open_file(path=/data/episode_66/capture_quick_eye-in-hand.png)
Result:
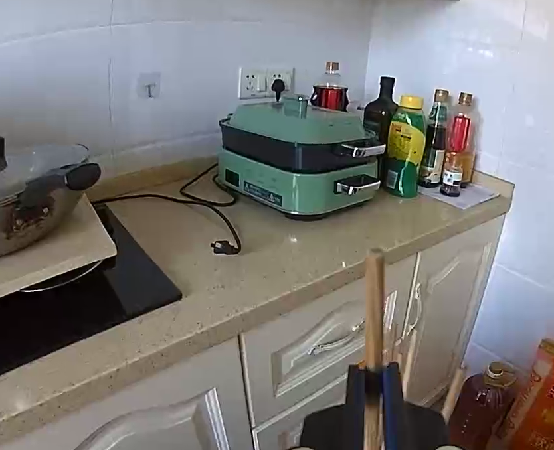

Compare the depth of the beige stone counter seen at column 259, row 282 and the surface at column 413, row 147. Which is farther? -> The surface at column 413, row 147, by depth.
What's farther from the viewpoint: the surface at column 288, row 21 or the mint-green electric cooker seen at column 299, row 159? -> The surface at column 288, row 21 sits farther back.
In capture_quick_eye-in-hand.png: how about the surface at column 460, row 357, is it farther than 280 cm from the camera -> No
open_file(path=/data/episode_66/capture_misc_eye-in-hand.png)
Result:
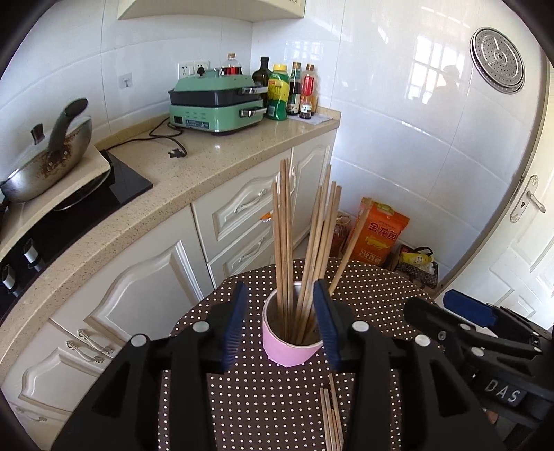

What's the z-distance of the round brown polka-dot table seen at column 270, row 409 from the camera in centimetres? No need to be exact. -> That's 22 cm.
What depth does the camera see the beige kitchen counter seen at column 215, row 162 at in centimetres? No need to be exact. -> 49 cm, roughly.
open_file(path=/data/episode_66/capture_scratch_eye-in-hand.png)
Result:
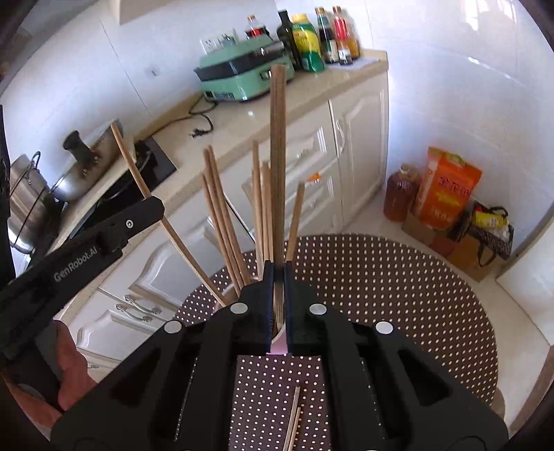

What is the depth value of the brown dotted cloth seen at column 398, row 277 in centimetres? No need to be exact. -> About 27 cm from the camera.
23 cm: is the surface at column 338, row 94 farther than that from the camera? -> Yes
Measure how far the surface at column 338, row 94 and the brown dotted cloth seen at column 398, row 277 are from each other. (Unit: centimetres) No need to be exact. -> Roughly 53 cm.
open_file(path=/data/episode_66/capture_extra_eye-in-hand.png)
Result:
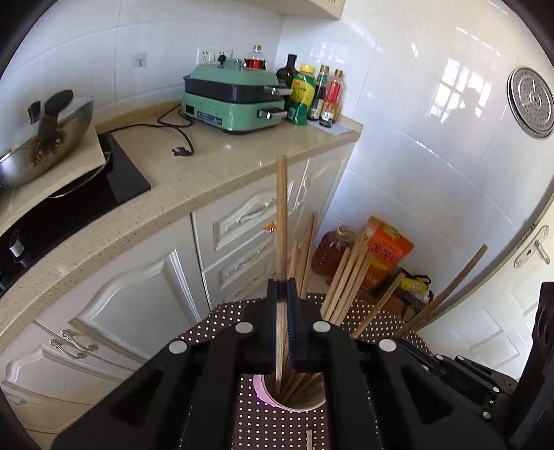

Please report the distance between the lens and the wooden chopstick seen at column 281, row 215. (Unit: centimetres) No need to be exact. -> It's 14 cm away.
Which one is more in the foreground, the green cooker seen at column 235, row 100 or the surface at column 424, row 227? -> The green cooker seen at column 235, row 100, by the look of it.
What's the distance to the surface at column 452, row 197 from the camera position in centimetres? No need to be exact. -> Somewhere near 72 cm.
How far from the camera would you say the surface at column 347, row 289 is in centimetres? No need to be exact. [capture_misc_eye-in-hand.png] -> Approximately 38 cm.
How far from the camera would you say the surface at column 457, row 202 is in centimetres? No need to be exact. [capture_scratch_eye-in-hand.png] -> Around 70 cm.
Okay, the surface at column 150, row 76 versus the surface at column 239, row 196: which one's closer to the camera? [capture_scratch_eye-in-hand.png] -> The surface at column 239, row 196 is the nearer one.
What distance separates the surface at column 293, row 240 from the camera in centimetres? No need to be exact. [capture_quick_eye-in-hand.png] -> 75 cm, roughly.
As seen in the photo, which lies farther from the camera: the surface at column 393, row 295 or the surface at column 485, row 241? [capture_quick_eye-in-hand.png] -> My answer is the surface at column 485, row 241.
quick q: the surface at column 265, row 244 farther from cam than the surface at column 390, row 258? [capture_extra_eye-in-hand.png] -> No
